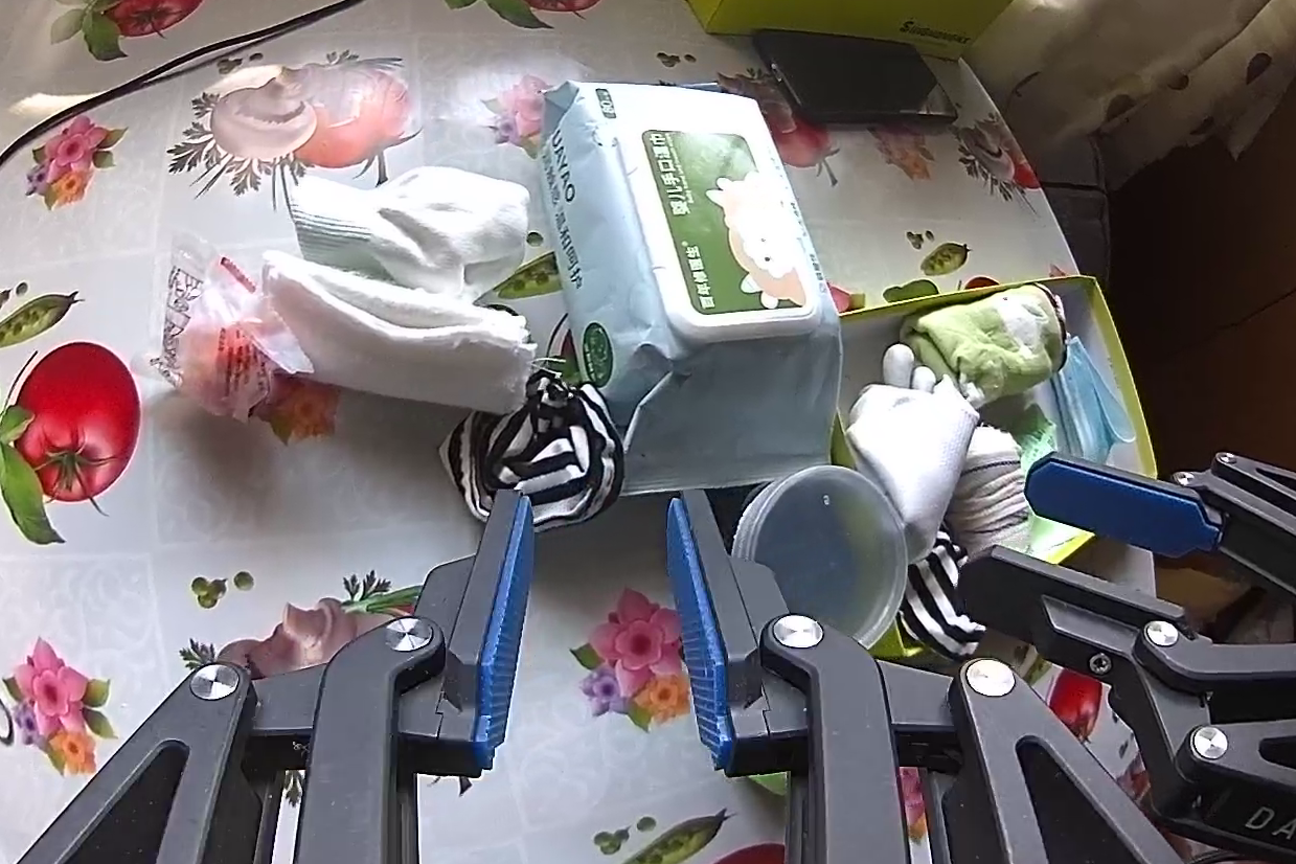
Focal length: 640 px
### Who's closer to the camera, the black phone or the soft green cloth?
the soft green cloth

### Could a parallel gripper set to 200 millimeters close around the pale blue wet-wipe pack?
yes

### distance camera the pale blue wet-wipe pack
212 millimeters

